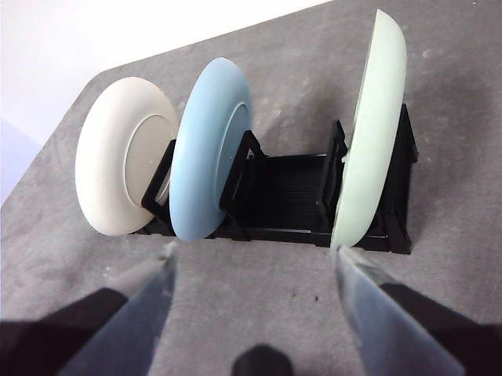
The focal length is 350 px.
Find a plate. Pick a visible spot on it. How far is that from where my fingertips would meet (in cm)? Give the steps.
Where the fingertips would meet: at (256, 255), depth ≈ 13.4 cm
Plate: at (129, 127), depth ≈ 39.1 cm
Forward = object depth - fingertip depth = 39.1 - 13.4 = 25.7 cm
Right of the fingertips ≈ -14.0 cm
Down from the fingertips ≈ -9.2 cm
Distance = √(forward² + right² + down²) = √(25.7² + (-14.0)² + (-9.2)²) = 30.7 cm
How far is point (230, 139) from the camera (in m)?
0.358
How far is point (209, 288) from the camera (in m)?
0.413
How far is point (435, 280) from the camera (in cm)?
30.7
